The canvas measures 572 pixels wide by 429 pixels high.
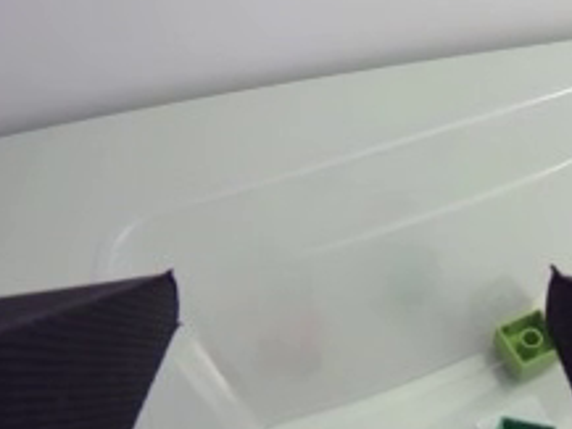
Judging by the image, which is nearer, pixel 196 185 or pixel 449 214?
pixel 449 214

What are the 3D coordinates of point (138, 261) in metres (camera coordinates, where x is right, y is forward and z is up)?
(-0.054, 0.213, -0.018)

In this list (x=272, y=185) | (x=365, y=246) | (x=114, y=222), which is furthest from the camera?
(x=114, y=222)

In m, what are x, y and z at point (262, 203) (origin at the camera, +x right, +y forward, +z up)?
(-0.009, 0.221, 0.004)

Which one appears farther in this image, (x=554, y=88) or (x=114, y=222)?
(x=554, y=88)

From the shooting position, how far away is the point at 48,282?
0.422m

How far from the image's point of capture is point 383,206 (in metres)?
0.240

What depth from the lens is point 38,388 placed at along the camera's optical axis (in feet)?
0.224

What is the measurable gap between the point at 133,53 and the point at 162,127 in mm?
70

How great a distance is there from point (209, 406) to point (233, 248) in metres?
0.081

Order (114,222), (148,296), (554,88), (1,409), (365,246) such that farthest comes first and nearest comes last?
(554,88), (114,222), (365,246), (148,296), (1,409)

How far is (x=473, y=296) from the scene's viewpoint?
0.304m

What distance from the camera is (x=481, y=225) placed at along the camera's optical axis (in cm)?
26.6

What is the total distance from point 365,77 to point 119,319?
0.474 m

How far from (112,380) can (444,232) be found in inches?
7.88

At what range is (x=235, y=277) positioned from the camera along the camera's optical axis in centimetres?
24.0

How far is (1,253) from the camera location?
44.5cm

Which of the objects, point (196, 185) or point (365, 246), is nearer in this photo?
point (365, 246)

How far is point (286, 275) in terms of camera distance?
247 millimetres

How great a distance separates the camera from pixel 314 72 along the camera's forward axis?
54.7 cm

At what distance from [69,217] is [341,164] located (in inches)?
12.28

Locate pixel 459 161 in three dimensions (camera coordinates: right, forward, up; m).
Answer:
(0.071, 0.237, 0.021)

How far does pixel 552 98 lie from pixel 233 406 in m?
0.213
